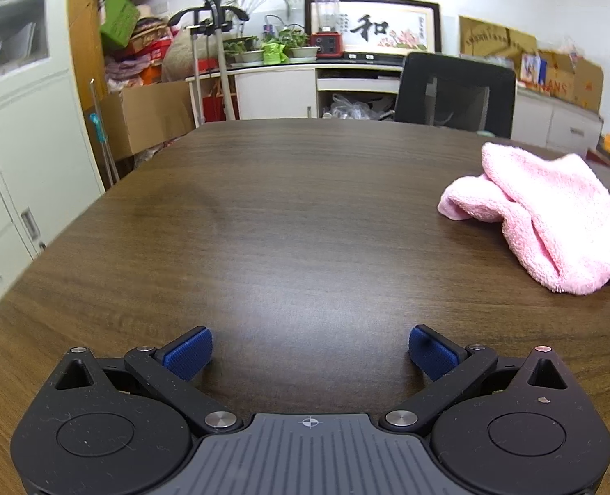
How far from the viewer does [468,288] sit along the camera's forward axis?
0.18 metres

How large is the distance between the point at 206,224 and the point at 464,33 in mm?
2020

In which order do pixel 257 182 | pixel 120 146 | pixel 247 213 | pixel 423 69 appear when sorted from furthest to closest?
pixel 120 146, pixel 423 69, pixel 257 182, pixel 247 213

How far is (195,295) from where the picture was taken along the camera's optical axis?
18.6cm

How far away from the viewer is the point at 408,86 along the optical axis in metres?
0.97

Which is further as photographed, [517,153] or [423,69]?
[423,69]

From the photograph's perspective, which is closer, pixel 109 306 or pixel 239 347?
pixel 239 347

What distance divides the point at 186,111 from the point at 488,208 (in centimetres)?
164.3

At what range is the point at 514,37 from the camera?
1256mm

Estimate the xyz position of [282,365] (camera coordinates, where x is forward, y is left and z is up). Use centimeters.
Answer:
(14.4, 1.1, -5.8)

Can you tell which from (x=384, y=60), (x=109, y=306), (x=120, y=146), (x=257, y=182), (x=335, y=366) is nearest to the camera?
(x=335, y=366)

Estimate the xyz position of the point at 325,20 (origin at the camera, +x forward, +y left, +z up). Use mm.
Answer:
(1400, -109, 1295)

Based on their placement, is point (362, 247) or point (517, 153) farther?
point (517, 153)

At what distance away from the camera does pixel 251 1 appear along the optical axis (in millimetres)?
1372

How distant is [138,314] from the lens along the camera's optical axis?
0.568ft

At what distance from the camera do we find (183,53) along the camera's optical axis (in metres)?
1.38

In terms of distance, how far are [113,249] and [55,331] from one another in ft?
0.31

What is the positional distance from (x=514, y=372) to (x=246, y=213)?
23.2 centimetres

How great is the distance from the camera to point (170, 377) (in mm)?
77

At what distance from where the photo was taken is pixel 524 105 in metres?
1.12

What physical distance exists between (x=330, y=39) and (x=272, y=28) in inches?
14.59

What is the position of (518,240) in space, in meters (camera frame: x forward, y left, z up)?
(0.186, -0.156, 0.006)

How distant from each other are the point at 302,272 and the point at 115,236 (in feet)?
0.61
